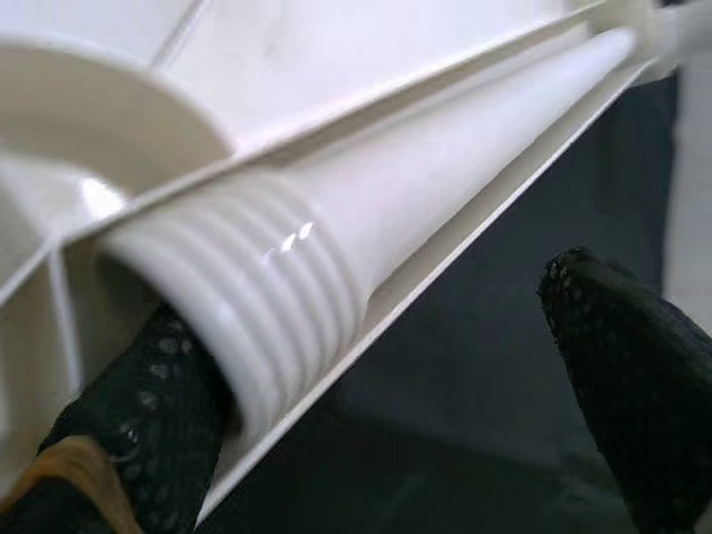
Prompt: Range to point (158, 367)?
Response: Roughly 6.1 centimetres.

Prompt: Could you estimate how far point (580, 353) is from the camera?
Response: Roughly 8.1 centimetres.

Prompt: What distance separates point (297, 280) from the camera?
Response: Roughly 6.9 centimetres.

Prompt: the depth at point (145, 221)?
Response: Roughly 6.7 centimetres.

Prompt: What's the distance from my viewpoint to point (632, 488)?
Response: Roughly 6.8 centimetres.

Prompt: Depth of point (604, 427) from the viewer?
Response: Roughly 7.4 centimetres.

